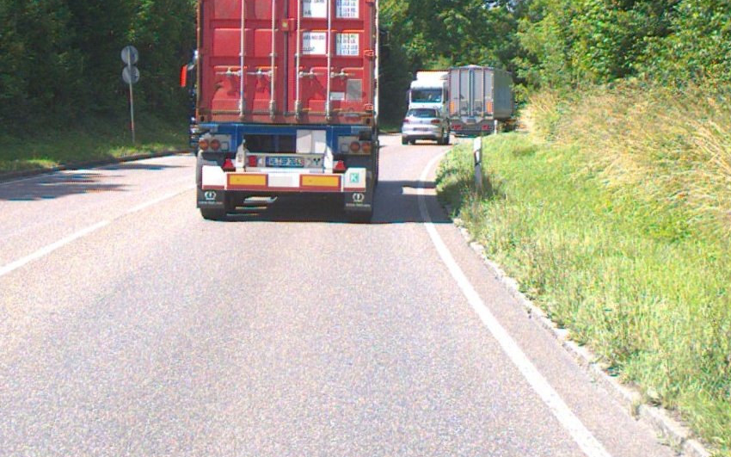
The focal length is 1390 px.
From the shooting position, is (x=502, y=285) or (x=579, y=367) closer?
(x=579, y=367)

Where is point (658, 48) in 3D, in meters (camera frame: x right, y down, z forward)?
(4.93, -2.89, 23.48)

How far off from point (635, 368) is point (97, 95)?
46319 mm

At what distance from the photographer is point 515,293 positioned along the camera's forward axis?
10.9 metres

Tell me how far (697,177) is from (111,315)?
9.13 meters

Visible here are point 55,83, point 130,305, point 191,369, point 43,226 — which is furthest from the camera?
point 55,83

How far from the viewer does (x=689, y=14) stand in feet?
77.0

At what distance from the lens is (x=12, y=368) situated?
7.67 m

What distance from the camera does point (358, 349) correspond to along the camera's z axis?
8.42 m

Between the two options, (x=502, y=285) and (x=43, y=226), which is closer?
(x=502, y=285)

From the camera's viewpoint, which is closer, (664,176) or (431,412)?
(431,412)

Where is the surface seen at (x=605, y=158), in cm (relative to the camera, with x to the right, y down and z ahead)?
(372, -104, 2170)

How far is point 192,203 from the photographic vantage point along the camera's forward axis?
19.3 metres

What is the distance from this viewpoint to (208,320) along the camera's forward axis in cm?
941

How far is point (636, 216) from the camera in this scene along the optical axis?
16.7 metres

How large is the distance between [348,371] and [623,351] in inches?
62.8

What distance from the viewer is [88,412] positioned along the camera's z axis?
21.6 ft

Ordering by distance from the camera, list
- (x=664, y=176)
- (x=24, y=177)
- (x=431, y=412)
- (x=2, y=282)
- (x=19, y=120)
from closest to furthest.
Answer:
(x=431, y=412)
(x=2, y=282)
(x=664, y=176)
(x=24, y=177)
(x=19, y=120)

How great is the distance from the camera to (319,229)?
16087mm

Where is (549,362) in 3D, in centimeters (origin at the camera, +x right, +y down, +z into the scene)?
(106, 73, 815)

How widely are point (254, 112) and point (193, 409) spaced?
46.7 ft

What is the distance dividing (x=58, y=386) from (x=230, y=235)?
26.2 feet

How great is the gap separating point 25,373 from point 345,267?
5.07m
